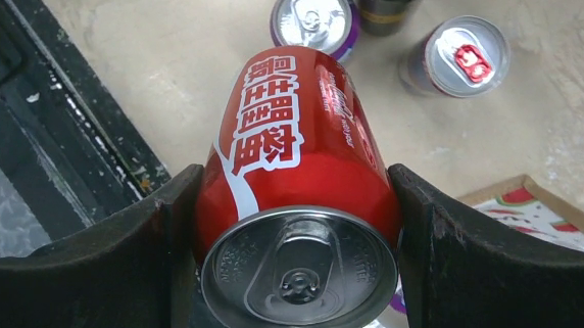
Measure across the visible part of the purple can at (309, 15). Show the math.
Physical size: about 6.1 cm
Edge pixels: (274, 6), (358, 28)
Size in the image = sqrt((358 - 274)^2 + (28 - 6)^2) = 87 px
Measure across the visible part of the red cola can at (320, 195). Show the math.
Physical size: about 5.5 cm
Edge pixels: (201, 192), (396, 198)
Size in the image = sqrt((396 - 201)^2 + (198 - 192)^2) = 195 px
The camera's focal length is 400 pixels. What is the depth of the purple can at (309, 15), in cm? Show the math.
Distance = focal length * physical size / size in the image = 400 * 6.1 / 87 = 28.0 cm
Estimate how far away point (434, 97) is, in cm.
38.3
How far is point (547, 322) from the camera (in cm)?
5.5
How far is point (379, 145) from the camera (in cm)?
39.2
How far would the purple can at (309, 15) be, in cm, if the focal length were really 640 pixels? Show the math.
Distance = focal length * physical size / size in the image = 640 * 6.1 / 87 = 44.9 cm
